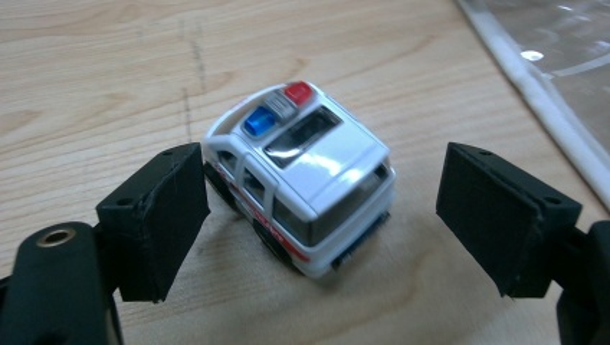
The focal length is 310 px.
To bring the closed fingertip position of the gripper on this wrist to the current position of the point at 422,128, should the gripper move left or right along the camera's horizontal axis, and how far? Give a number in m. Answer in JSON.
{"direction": "right", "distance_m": 0.043}

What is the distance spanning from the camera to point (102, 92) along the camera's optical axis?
13.7 cm

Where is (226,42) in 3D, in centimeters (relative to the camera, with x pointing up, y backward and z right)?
(6.4, -15.2, -3.8)

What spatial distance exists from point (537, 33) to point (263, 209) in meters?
0.16

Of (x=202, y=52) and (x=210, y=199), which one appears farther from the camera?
(x=202, y=52)

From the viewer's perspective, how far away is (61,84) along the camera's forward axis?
139mm

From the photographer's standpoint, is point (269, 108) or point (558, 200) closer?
point (558, 200)

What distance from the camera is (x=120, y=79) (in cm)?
14.0

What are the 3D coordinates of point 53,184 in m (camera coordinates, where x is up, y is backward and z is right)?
(-0.004, -0.115, -0.093)

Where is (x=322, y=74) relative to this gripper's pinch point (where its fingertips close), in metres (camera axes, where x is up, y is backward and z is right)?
(0.040, -0.034, 0.003)

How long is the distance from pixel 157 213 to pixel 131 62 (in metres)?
0.11

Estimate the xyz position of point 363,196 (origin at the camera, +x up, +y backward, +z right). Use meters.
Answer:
(-0.007, -0.090, 0.017)

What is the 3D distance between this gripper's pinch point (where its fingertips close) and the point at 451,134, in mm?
58

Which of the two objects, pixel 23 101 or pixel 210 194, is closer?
pixel 210 194

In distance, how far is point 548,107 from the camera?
12.8cm

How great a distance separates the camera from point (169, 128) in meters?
0.13

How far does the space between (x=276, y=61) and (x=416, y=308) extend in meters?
0.12

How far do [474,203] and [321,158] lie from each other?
43 millimetres

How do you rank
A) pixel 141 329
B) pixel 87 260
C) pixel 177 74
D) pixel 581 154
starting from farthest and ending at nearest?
pixel 177 74
pixel 581 154
pixel 141 329
pixel 87 260

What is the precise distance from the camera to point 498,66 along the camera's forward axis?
14.3cm

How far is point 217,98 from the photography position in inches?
5.31

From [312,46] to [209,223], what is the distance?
9.6 centimetres

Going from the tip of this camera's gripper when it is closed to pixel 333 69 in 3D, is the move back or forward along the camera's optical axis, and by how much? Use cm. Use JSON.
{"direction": "forward", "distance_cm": 3.5}

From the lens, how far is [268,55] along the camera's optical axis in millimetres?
147

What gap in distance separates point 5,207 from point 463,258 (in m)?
0.16

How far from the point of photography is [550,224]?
6.5 centimetres

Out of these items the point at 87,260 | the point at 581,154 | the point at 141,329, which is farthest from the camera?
the point at 581,154
